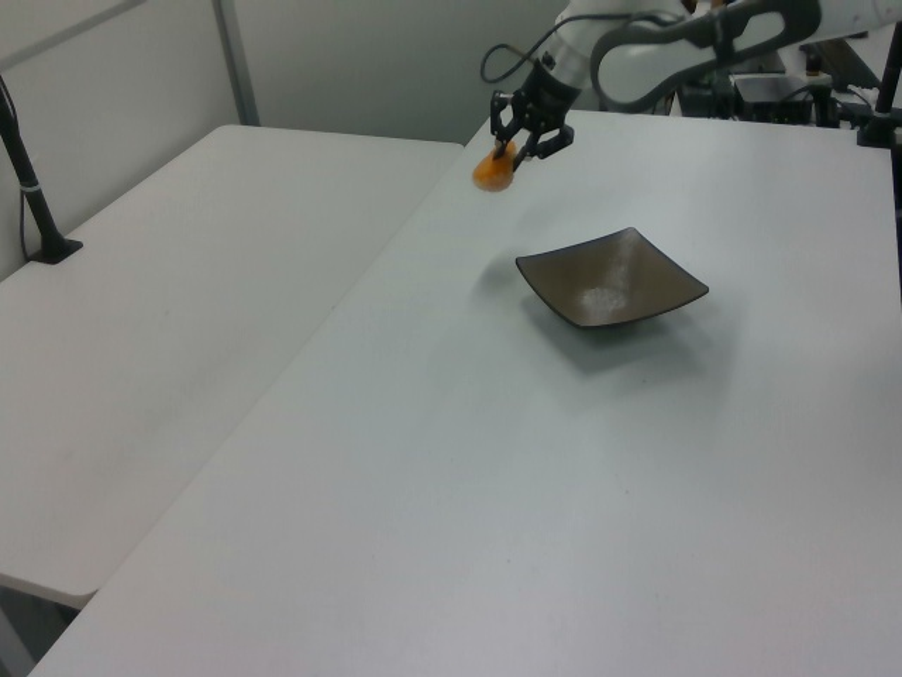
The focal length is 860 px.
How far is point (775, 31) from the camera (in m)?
0.93
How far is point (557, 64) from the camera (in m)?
1.13
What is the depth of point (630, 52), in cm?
99.3
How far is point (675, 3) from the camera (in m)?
1.06
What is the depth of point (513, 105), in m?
1.22
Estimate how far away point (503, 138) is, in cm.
126.3
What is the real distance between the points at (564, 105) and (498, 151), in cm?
13.8
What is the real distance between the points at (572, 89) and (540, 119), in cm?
7.1
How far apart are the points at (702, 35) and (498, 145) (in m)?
0.39
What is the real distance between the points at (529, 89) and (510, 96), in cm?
4.3
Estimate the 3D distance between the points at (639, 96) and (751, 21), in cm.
14.5
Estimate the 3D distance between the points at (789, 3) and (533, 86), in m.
0.36
